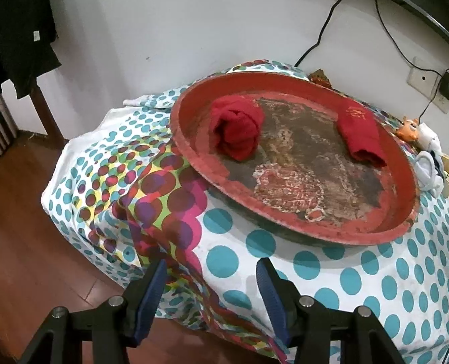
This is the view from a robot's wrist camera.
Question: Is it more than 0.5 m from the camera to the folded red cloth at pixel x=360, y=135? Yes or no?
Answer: No

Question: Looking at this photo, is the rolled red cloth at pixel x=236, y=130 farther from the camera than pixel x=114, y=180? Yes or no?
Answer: No

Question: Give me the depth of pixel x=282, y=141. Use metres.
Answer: It's 0.245 m away.

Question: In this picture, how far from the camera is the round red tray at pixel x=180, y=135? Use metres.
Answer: Looks like 0.175 m.

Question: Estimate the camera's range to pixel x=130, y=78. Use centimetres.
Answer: That's 62.0 cm.

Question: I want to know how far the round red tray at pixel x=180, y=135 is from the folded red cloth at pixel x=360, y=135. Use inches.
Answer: Looks like 8.7 in.

